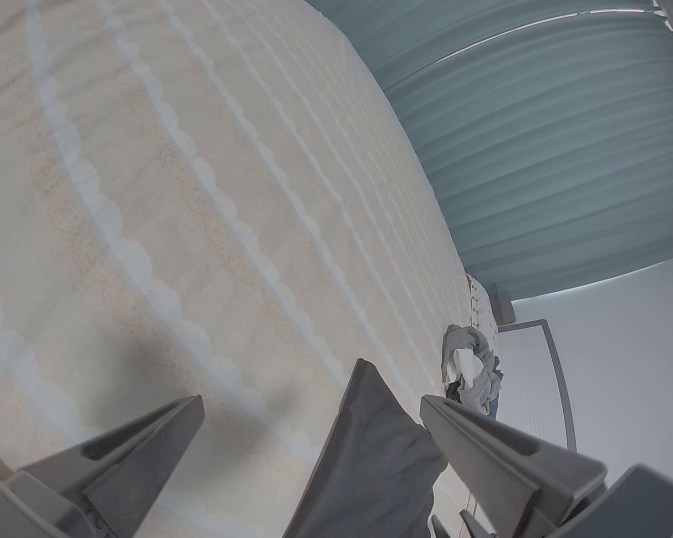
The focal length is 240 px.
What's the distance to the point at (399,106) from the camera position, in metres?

Approximately 1.327 metres.

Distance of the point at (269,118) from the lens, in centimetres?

I'd say 22.7 centimetres.

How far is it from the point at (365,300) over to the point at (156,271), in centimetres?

Roughly 22.2 centimetres.

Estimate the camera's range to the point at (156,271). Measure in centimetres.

Estimated at 10.9 centimetres.

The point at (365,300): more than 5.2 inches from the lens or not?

yes

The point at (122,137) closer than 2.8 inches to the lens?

no

